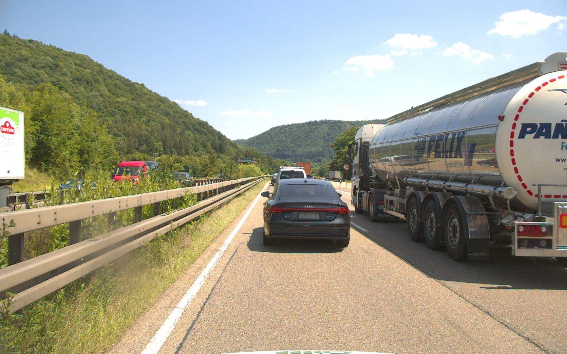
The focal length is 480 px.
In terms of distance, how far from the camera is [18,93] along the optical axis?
5040 cm

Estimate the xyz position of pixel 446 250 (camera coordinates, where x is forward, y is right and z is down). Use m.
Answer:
(9.64, 3.20, 1.46)

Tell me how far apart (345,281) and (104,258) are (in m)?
3.29

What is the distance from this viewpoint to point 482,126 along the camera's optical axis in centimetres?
842

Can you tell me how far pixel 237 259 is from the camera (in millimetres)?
8593

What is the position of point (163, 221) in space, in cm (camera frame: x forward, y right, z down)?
(832, -217, 79)

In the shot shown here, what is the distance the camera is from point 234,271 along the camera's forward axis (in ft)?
24.5

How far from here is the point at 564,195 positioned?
6920 mm

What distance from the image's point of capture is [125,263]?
6745 mm

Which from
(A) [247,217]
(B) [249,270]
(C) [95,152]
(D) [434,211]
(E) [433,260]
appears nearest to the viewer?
(B) [249,270]

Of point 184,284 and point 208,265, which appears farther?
point 208,265

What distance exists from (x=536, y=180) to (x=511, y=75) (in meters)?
2.31

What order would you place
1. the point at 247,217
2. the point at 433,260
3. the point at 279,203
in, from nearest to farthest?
the point at 433,260 → the point at 279,203 → the point at 247,217

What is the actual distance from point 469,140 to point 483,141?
0.56m

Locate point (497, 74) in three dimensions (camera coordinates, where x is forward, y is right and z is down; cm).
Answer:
(952, 418, -190)

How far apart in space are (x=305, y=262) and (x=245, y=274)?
1464 mm

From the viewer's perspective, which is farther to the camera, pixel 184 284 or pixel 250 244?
pixel 250 244

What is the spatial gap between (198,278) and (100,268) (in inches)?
75.6

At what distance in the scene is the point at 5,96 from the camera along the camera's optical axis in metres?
47.2

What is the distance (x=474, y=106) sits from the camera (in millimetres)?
9092

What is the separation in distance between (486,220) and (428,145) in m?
3.49

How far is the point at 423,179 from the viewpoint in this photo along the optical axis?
1162cm

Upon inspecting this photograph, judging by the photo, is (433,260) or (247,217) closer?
(433,260)
